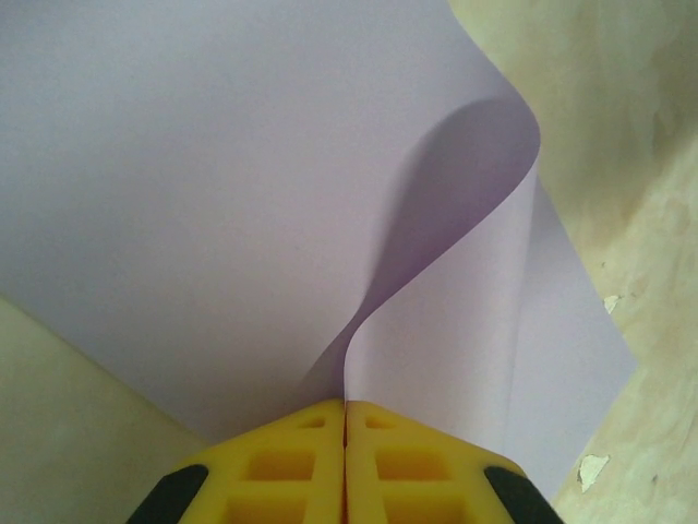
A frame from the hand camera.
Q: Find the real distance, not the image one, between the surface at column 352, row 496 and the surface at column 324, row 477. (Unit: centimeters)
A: 0.6 centimeters.
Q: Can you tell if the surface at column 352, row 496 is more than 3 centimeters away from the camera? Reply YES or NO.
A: YES.
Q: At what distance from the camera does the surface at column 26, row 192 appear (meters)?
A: 0.063 meters.
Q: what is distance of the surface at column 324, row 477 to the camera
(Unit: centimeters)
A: 6.1 centimeters.
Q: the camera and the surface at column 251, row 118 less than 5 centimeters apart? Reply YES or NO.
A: NO.
